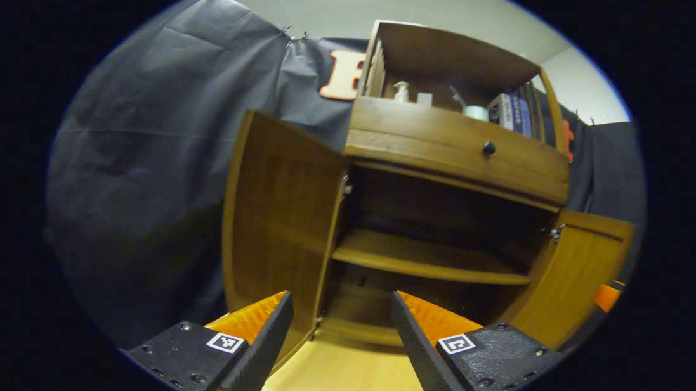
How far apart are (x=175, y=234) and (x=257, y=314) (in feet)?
1.85

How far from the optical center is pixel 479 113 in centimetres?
41.6

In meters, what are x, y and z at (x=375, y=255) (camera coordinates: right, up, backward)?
(0.060, -0.146, -0.413)

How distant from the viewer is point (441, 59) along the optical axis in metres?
0.54

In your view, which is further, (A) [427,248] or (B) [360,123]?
(A) [427,248]

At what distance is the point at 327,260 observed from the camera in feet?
1.30

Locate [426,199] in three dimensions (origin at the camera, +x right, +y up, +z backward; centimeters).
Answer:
(26.7, -1.3, -65.9)

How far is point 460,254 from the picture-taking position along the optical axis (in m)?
0.50

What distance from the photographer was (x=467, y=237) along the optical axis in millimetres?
646

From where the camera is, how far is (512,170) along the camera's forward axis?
30.2cm

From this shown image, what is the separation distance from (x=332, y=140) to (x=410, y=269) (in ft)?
2.10

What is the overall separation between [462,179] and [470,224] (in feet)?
1.39

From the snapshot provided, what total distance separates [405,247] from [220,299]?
2.660 ft

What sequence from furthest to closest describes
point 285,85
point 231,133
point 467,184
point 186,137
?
point 285,85, point 231,133, point 186,137, point 467,184

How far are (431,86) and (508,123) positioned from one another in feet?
1.16

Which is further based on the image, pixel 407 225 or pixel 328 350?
pixel 407 225

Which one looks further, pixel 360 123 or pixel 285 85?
pixel 285 85

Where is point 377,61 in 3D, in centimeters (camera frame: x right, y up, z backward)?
(9.2, 47.1, -49.7)

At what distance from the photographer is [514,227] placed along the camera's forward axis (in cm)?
50.6

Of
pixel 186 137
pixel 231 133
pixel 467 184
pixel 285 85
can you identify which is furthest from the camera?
pixel 285 85

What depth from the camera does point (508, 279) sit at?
1.036 ft

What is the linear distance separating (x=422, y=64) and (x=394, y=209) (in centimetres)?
67.0

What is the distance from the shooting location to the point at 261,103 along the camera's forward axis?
0.65 meters
